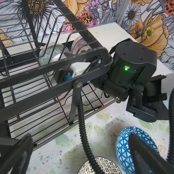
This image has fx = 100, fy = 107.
If I wanted my jaws lined up with the mosaic bowl at <104, 165>, how far would I slide sideways?
=> right by 0.058 meters
how far in front of the tool tip is the mosaic bowl at <104, 165>, along the approach
=> around 0.063 meters
How should the TCP move vertically in its camera image, up or down, to point straight at the mosaic bowl at <104, 165>?
=> down
